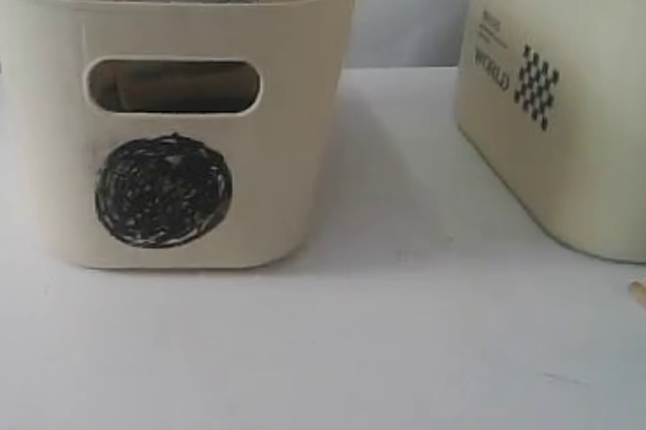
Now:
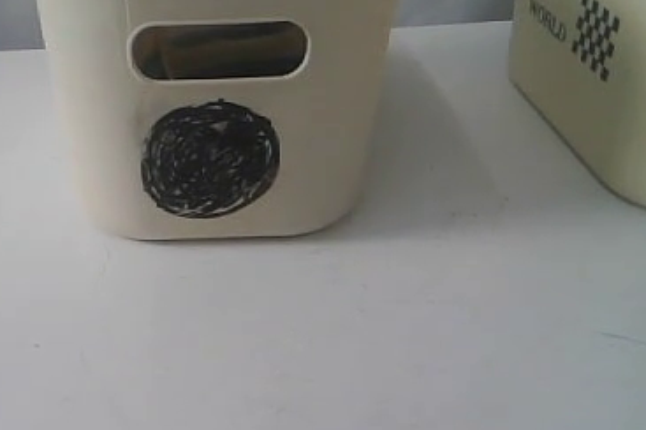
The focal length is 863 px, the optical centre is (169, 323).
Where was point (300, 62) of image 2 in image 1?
[253, 100]
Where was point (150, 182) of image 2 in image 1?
[104, 211]
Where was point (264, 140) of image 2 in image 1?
[217, 174]
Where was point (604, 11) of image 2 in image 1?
[544, 64]
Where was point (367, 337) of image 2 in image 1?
[312, 371]
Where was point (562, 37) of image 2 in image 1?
[505, 86]
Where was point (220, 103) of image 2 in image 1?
[175, 136]
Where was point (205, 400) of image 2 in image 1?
out of view
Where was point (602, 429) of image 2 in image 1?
out of view
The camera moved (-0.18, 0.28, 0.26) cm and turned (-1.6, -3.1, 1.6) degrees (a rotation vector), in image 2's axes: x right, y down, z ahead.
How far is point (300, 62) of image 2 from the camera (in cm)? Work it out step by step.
Match in image 1: (253, 100)
Lens distortion: small
With the camera's turn undone = (253, 100) rotated by (1.6, 3.1, -1.6) degrees = (295, 70)
Shift in y = 70 − 62 = 8 px, too small to triangulate
Depth by eye ≈ 40.0 cm
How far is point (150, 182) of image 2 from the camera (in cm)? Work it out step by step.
Match in image 1: (104, 211)
Lens distortion: small
With the camera's turn undone = (104, 211) rotated by (1.6, 3.1, -1.6) degrees = (147, 188)
Shift in y = 188 − 182 = 6 px, too small to triangulate
Depth by eye ≈ 42.6 cm
